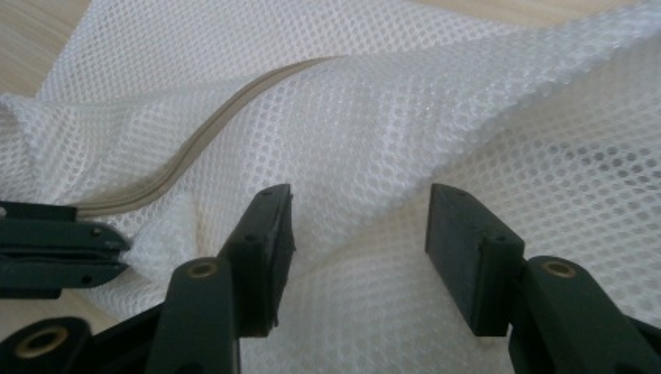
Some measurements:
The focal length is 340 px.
Work out how far the spot at 579,232 is from the spot at 432,335.
(A) 10.3 centimetres (B) 17.8 centimetres (C) 3.4 centimetres (D) 5.9 centimetres

D

depth from camera for the spot at 549,119
(A) 3.4 centimetres (B) 7.6 centimetres (C) 11.4 centimetres (D) 5.0 centimetres

C

Give an estimate of the distance between the spot at 574,165 and the spot at 549,119.
(A) 9.7 centimetres (B) 1.8 centimetres (C) 5.5 centimetres (D) 3.2 centimetres

B

What's the camera depth reading for the spot at 579,232?
(A) 10.8 centimetres (B) 7.1 centimetres

A

Any idea how far the spot at 610,125 is from the spot at 102,142?
(A) 41.6 centimetres (B) 12.0 centimetres (C) 6.4 centimetres (D) 22.3 centimetres

D

is the spot at 610,125 further away than 7 centimetres from cam
(A) Yes (B) No

A

